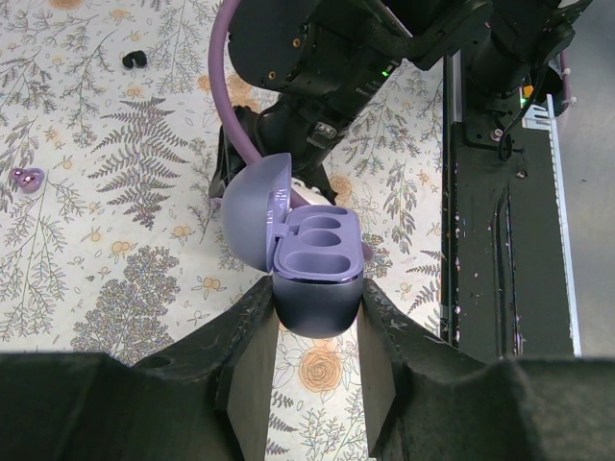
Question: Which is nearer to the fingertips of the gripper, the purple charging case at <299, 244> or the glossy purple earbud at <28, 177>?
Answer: The purple charging case

